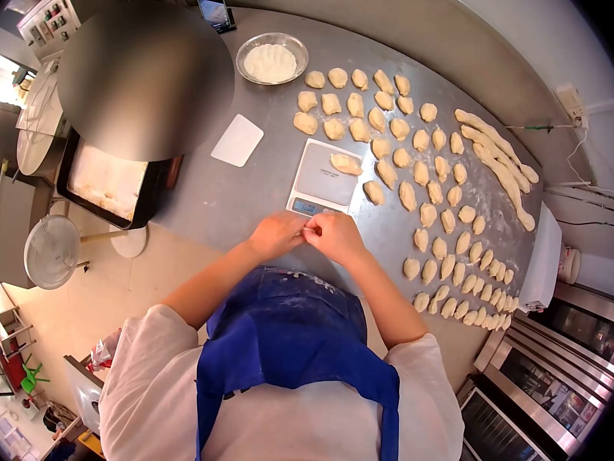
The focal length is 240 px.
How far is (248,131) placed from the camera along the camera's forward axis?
0.55m

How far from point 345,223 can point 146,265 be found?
136.0 cm

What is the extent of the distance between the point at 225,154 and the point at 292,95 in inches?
9.60

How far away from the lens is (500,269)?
0.63 m

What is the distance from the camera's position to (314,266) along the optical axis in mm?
615

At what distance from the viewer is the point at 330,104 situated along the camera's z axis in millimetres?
543

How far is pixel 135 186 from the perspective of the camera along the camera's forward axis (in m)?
0.48

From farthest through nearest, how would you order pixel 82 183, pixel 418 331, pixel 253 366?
pixel 82 183
pixel 418 331
pixel 253 366

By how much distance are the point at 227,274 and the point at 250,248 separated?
0.222ft

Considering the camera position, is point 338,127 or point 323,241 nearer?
point 323,241

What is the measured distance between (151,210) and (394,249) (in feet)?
2.19

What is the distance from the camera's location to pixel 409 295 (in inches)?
25.15

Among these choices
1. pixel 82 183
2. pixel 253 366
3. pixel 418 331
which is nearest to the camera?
pixel 253 366

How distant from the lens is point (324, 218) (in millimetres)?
416

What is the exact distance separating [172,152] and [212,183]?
0.471 feet

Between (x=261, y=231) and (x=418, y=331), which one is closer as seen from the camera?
(x=418, y=331)

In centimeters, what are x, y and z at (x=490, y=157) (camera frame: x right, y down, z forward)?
(64.2, -24.6, 60.2)

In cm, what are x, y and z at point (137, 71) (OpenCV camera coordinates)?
(-46.7, -45.4, 41.7)

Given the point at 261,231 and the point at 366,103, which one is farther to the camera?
the point at 366,103

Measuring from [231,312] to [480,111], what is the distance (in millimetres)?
1005

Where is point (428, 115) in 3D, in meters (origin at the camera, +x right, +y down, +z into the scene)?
(0.371, -0.340, 0.574)

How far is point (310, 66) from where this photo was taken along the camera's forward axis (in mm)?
551

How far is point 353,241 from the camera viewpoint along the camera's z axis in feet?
1.35
